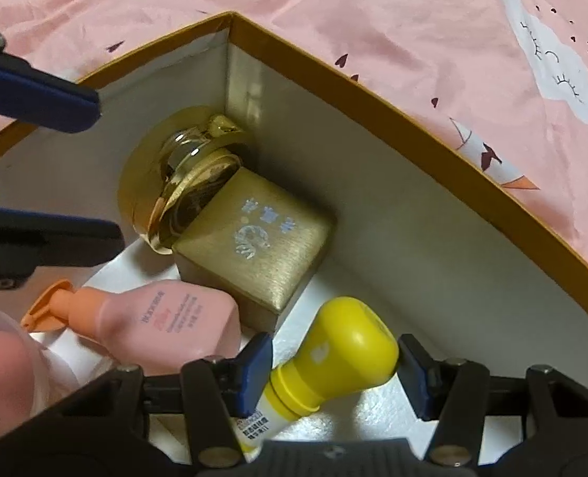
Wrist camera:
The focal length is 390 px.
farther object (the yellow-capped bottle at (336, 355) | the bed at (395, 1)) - the bed
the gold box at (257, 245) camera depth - 7.0in
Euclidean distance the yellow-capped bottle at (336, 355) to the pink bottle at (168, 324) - 2.8in
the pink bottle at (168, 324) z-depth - 6.0in
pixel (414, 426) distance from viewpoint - 7.2in
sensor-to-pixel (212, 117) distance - 7.3in
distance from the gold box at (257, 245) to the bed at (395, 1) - 11.7in
